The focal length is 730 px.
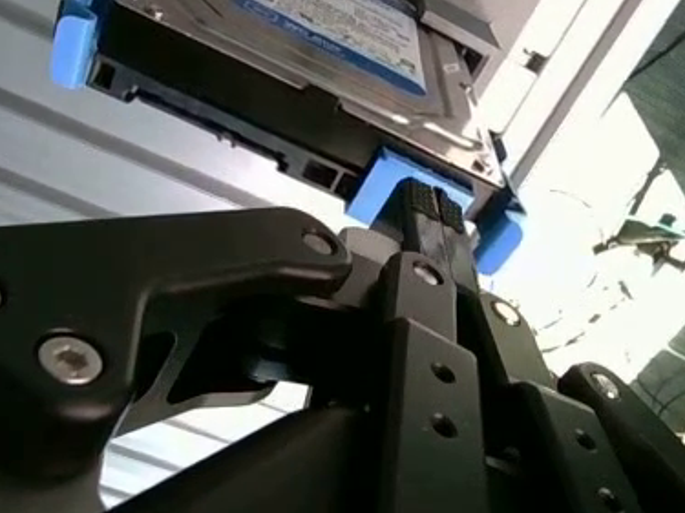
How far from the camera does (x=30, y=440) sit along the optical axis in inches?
2.74

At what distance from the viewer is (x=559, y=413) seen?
0.318 feet

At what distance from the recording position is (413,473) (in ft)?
0.243

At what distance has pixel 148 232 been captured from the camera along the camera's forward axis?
98mm

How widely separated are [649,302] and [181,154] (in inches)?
47.64

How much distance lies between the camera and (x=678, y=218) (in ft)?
4.169

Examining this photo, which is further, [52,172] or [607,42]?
[52,172]

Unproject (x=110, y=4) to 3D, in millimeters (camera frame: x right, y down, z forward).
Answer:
(-50, -55, 160)

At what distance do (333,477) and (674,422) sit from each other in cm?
161.3

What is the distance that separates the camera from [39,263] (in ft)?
0.275

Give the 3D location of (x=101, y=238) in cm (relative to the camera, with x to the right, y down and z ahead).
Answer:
(-3.0, -0.2, 9.3)

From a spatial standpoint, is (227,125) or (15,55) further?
(15,55)

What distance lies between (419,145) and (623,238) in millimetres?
1220

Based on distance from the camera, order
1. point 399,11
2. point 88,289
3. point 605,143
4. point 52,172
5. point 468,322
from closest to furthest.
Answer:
1. point 88,289
2. point 468,322
3. point 399,11
4. point 52,172
5. point 605,143

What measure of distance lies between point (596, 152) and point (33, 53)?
106.3cm

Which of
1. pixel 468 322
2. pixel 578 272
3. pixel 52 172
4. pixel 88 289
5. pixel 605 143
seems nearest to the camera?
pixel 88 289

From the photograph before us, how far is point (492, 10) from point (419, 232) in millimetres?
191

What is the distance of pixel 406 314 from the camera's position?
0.108 metres

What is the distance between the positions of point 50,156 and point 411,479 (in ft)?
1.052

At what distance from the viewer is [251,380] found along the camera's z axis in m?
0.110

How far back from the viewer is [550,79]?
1.060 ft

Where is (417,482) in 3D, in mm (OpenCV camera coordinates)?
(8, 23, 73)

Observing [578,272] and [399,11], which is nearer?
[399,11]
